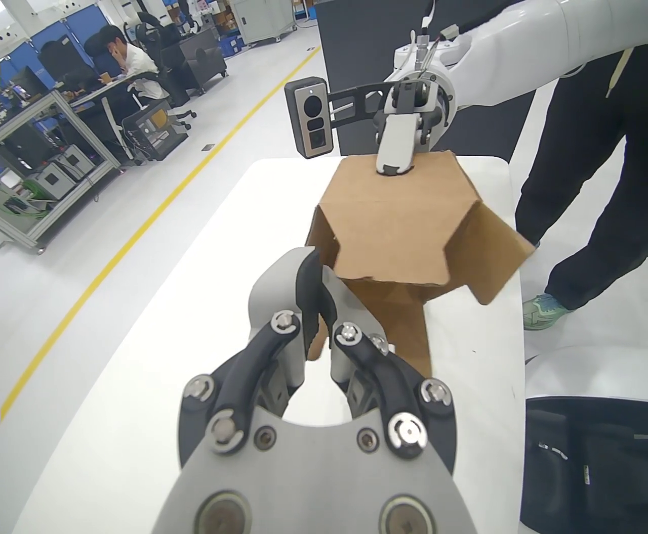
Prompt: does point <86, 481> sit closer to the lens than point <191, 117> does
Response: yes

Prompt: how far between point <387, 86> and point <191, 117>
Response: 142.6 inches

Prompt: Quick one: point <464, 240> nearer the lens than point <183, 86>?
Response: yes

